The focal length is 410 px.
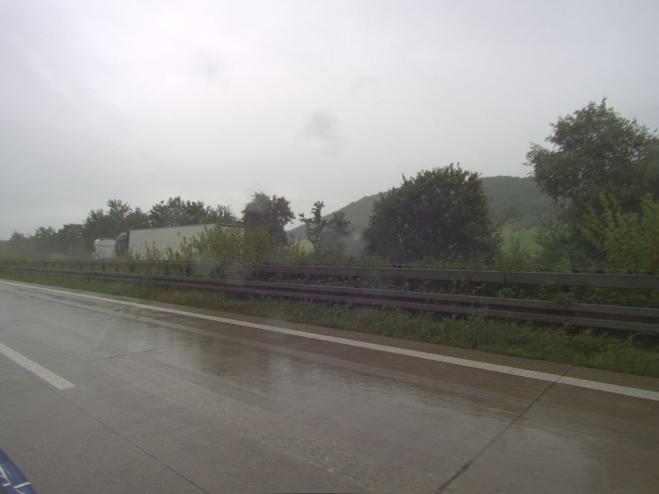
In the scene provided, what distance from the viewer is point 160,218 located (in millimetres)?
55717

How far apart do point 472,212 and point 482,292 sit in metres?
25.3

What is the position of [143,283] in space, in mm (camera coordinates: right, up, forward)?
(-6165, -1195, 13417)

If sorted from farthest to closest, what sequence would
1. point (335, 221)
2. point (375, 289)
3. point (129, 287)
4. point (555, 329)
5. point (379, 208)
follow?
point (335, 221)
point (379, 208)
point (129, 287)
point (375, 289)
point (555, 329)

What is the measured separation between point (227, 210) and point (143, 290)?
41351mm

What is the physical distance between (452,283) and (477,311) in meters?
0.68

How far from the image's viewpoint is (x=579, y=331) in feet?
19.6

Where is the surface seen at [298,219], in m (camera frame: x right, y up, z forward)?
(-3.08, 2.67, 40.70)

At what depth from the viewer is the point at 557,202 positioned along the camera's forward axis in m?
31.4

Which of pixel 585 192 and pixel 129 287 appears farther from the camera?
pixel 585 192

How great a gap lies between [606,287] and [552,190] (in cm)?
2795

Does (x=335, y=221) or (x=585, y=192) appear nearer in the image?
(x=585, y=192)

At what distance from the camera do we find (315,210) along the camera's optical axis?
40.6 m

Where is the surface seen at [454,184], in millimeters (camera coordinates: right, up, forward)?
(9282, 4508, 30910)

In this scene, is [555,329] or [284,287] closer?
[555,329]

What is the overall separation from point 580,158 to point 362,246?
17717 millimetres

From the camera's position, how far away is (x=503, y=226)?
120ft

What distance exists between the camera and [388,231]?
3481 cm

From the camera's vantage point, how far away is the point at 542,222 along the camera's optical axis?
33794 mm

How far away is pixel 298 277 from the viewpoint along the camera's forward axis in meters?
9.68

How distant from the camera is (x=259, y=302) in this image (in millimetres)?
10227

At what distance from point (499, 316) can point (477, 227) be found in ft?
91.1

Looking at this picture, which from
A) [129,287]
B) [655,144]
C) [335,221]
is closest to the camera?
[129,287]
